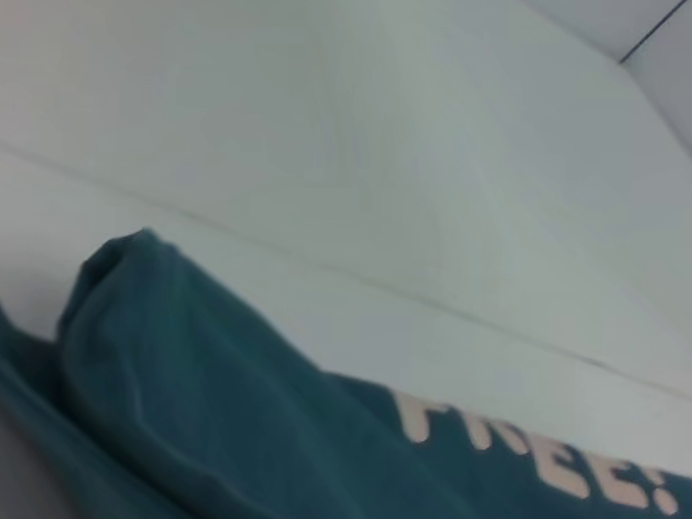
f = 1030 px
The spot at [268, 196]: less than 28 centimetres from camera?
A. Yes
B. No

B. No

Distance from camera to the spot at [395, 166] minus distance to the spot at [153, 207]: what is it?
A. 19 centimetres
B. 41 centimetres
C. 87 centimetres

A. 19 centimetres

Ranking the spot at [68, 32] and the spot at [46, 235] by distance from the camera, which comes out farther?
A. the spot at [46, 235]
B. the spot at [68, 32]

B. the spot at [68, 32]

how far apart the spot at [268, 196] and the spot at [68, 32]
A. 6 centimetres
B. 3 centimetres
C. 2 centimetres
D. 12 centimetres

D. 12 centimetres

What's farther from the viewpoint: the spot at [403, 273] or the spot at [100, 205]?
A. the spot at [100, 205]
B. the spot at [403, 273]

B. the spot at [403, 273]

